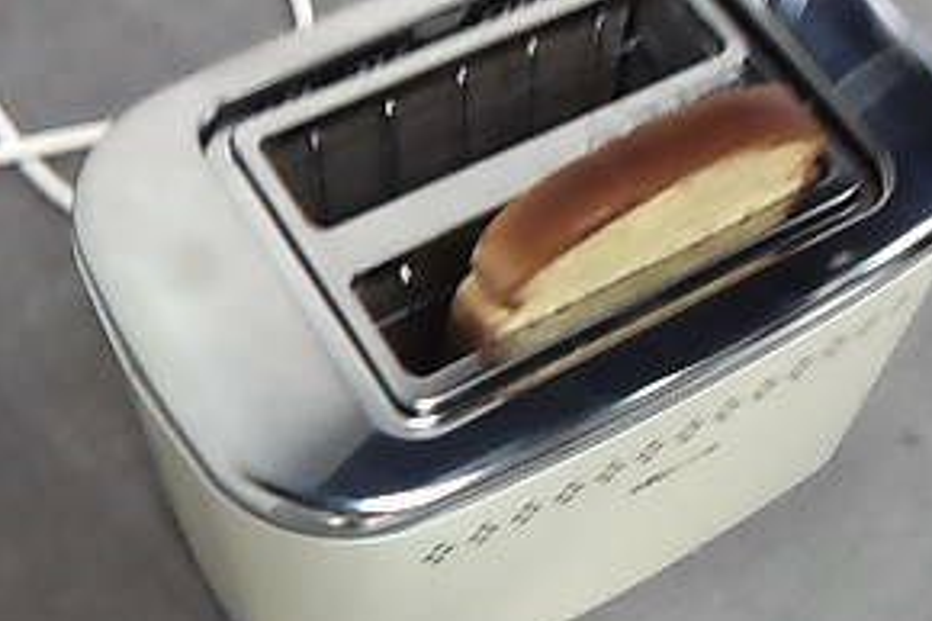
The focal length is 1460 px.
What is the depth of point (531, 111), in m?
0.470
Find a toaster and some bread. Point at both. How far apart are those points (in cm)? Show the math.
Toaster: pixel (396, 503), depth ≈ 35.8 cm
Bread: pixel (695, 181), depth ≈ 36.2 cm
Offset in the image plane ≈ 10.9 cm
Depth offset = 36.2 - 35.8 = 0.4 cm
Total distance = √(offset in the image plane² + depth offset²) = √(10.9² + 0.4²) = 10.9 cm
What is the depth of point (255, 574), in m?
0.405
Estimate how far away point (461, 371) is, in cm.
37.3
